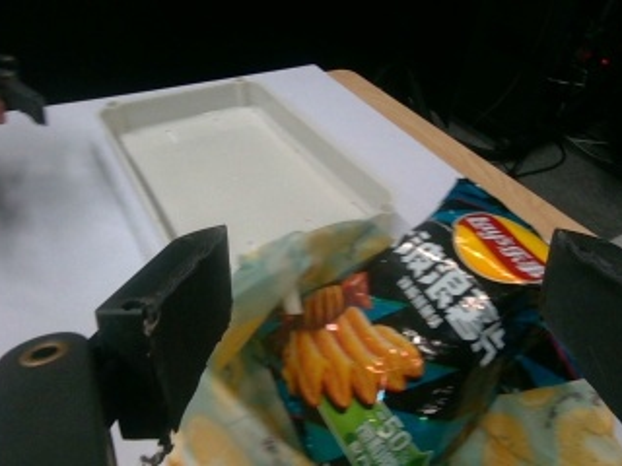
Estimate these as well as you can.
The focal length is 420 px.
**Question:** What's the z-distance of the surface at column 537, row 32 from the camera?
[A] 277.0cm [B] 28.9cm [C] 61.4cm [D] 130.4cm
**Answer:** [D]

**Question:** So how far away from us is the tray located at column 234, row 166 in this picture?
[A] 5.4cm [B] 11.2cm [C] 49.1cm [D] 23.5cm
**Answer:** [C]

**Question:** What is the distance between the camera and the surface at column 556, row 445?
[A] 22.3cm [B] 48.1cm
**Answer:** [A]

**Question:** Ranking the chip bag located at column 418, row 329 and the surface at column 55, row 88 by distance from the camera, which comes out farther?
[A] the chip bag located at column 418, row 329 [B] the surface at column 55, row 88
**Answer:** [B]

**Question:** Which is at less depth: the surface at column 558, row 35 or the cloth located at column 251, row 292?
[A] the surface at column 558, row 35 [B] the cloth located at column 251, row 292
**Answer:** [B]

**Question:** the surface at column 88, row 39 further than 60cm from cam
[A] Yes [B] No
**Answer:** [A]

